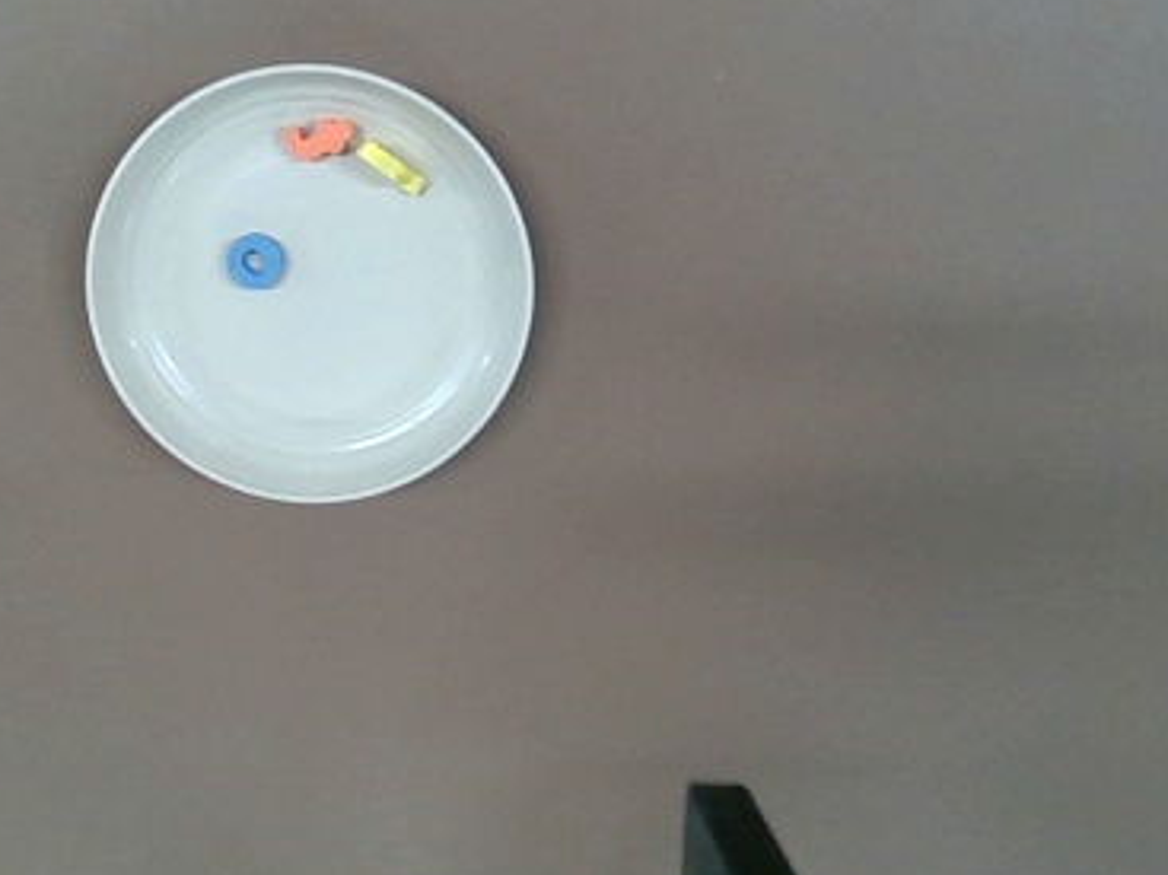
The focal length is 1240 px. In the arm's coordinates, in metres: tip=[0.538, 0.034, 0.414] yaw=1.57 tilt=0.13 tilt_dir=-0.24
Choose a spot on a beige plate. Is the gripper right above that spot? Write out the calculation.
Beige plate: pixel (189, 405)
Where the gripper would land: (410, 275)
Offset right in the picture ≈ -0.105 m
Offset up in the picture ≈ -0.060 m
Picture right, in the arm's axes = (cos(yaw), sin(yaw)) = (cos(1.57), sin(1.57)) = (0.001, 1.000)
Picture up, in the arm's axes = (-sin(yaw), cos(yaw)) = (-1.000, 0.001)
Move = offset right × picture right + offset up × picture up = -0.105 × (0.001, 1.000) + (-0.060) × (-1.000, 0.001) = (0.060, -0.105) m
New position = tip + move = (0.538, 0.034) + (0.060, -0.105) = (0.598, -0.071) m
Length of the move = √(0.060² + (-0.105)²) = 0.121 m
Lined up (within 0.02 m)? 0.121 ≥ 0.02, so no
